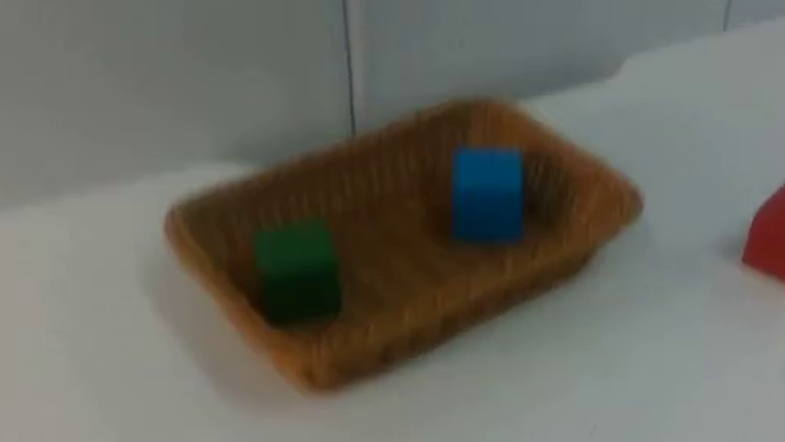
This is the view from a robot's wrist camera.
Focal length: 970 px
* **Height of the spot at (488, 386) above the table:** 0 inches
